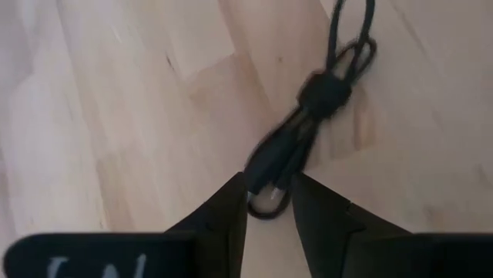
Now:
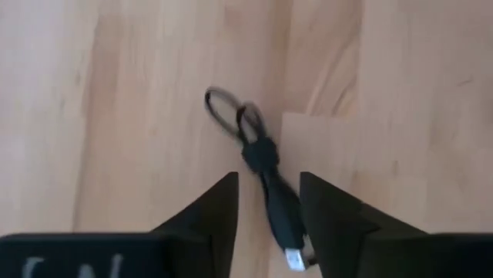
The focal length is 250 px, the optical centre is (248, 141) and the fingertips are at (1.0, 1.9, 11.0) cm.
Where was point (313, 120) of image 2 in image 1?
[335, 166]
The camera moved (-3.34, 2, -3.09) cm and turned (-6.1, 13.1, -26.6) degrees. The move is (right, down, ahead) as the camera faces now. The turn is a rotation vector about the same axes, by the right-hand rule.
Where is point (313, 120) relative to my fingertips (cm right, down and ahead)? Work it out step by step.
Match in image 1: (335, 166)
Lens distortion: small
With the camera's turn undone = (335, 166) rotated by (6.1, -13.1, 26.6) degrees = (263, 161)
Disparity in x = 263 - 313 = -50 px
Pixels from centre = 263 - 248 = 15 px
Depth = (focal length * move right - pixels from centre * move ahead) / disparity = (250 * (-3.34) - 15 * (-3.09)) / (-50) = (-835 - (-46.35)) / (-50) = -788.65 / (-50) = 15.8 cm
Right of the camera = (x - centre x) * depth / focal length = (313 - 248) * 15.8 / 250 = 4.1 cm
Down from the camera = (y - centre y) * depth / focal length = (120 - 141) * 15.8 / 250 = -1.3 cm
From the fingertips = (right, down, depth) - fingertips = (4.1, -1.3, 15.8) - (1.0, 1.9, 11.0) = (3.1, -3.2, 4.8) cm
Between the fingers? no
